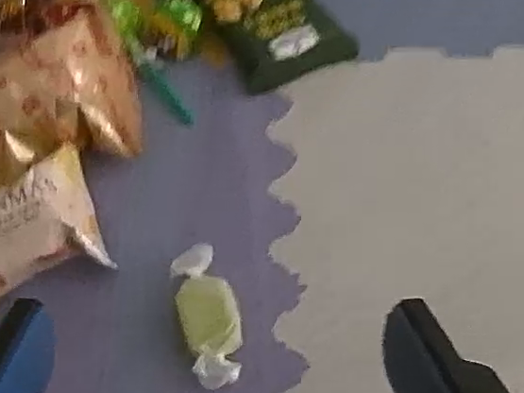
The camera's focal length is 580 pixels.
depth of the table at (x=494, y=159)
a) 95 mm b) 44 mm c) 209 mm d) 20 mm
c)
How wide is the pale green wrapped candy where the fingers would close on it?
19 mm
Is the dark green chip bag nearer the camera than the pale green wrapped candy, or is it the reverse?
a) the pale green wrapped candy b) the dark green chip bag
a)
